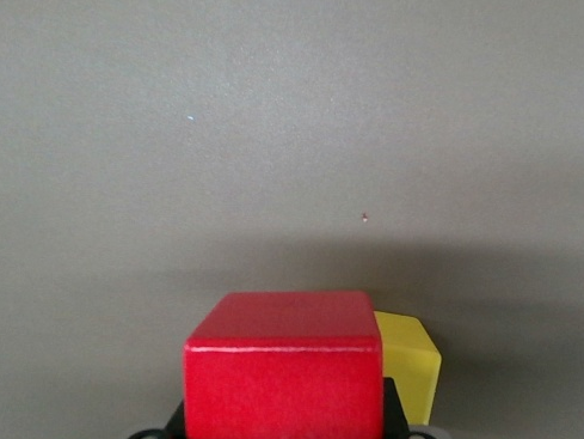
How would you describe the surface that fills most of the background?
It is a plain grey surface with a few tiny specks on it.

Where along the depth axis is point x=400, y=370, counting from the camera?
17.9 centimetres

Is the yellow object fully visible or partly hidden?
Partly hidden

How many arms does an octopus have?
Eight arms

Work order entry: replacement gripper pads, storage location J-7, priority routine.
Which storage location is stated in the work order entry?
J-7

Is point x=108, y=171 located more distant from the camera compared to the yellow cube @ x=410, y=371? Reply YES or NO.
YES

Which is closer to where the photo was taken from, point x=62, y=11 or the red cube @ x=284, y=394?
the red cube @ x=284, y=394

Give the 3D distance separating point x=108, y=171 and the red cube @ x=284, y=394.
15.8 centimetres

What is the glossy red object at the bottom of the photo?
It is a block shaped like a cube.

